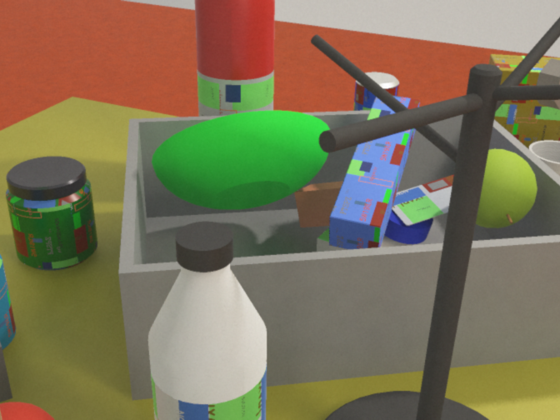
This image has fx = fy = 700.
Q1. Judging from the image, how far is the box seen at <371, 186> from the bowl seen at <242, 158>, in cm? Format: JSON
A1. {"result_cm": 11.9}

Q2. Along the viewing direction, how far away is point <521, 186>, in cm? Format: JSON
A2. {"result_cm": 61.9}

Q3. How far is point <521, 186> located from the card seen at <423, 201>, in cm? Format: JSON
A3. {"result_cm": 10.8}

